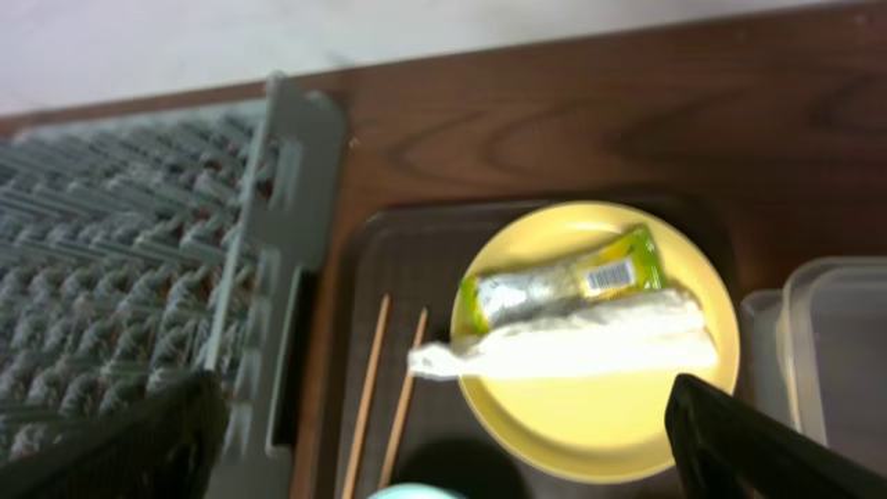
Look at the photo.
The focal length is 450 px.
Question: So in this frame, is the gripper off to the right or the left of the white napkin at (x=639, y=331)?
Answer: left

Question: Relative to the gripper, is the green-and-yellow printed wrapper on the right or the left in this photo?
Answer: right

